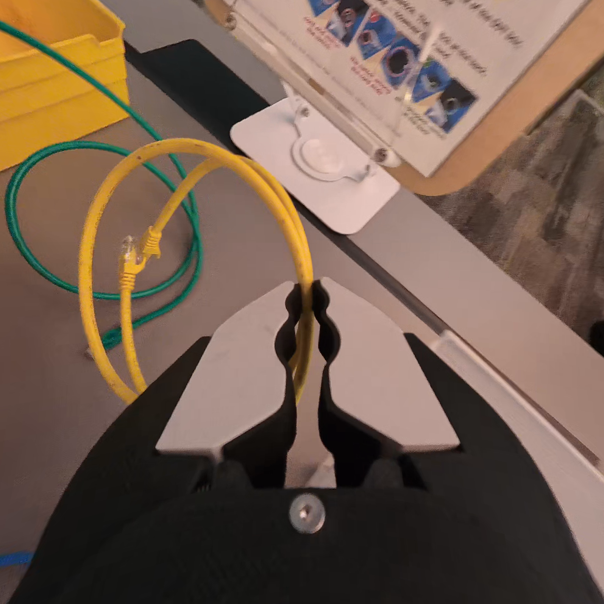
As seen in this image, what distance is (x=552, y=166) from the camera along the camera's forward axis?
6.720ft

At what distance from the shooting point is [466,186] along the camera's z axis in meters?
1.705

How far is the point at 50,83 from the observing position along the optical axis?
292 mm

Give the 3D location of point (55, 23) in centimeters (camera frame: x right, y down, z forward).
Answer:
(-28.3, -32.1, 35.9)

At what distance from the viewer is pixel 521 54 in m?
0.214

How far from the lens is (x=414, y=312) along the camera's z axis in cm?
39.3

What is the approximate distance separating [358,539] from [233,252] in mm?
336

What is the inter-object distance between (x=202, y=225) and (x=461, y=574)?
14.49 inches

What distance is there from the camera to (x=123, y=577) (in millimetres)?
44

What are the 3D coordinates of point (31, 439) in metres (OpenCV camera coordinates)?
(-0.212, 0.108, 0.249)

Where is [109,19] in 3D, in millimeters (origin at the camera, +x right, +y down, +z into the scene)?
(-188, -278, 304)

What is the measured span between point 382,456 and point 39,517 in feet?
0.979

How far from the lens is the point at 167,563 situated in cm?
4.6

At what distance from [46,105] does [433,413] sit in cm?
42.3

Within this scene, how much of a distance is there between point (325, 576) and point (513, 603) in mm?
25

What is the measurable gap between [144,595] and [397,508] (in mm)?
39

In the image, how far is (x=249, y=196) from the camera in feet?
1.288

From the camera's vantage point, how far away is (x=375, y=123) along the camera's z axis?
0.273 meters
